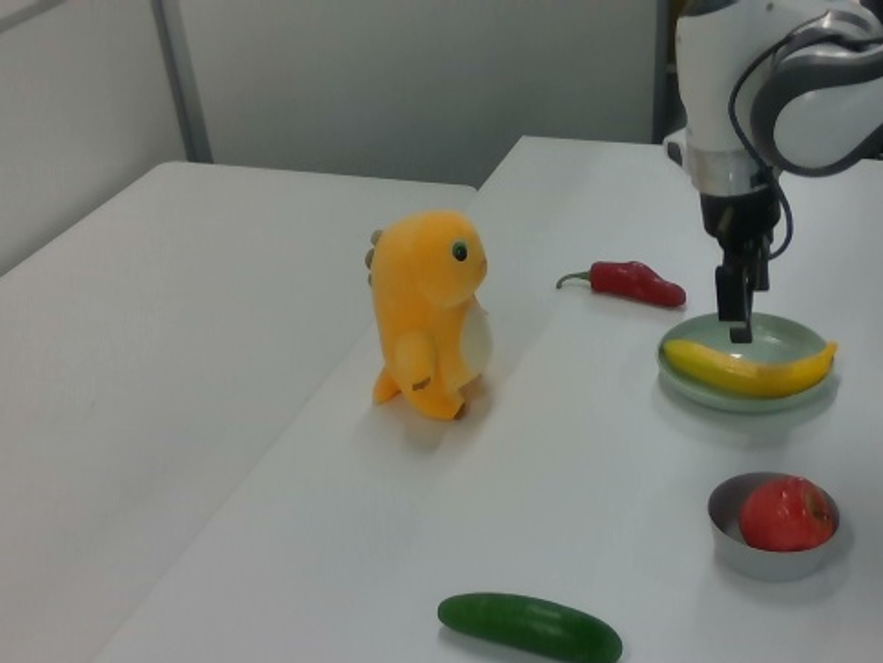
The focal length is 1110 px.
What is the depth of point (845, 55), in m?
0.887
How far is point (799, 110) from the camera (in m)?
0.887
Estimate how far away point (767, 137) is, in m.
0.919
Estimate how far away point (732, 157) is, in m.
1.024
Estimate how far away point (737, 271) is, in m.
1.079
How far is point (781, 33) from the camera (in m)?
0.961
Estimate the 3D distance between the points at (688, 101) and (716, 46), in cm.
6.2
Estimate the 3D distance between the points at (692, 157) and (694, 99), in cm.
6.6
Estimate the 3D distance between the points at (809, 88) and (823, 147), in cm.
4.8
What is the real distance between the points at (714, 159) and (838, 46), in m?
0.157
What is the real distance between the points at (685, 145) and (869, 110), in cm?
22.2
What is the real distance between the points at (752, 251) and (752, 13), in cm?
24.5
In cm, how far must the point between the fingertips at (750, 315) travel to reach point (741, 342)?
4.9
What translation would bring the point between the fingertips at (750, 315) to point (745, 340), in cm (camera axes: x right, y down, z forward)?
-1.7, 3.1, -4.4
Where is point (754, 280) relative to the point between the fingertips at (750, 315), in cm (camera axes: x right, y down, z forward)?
-1.6, -2.7, -7.3
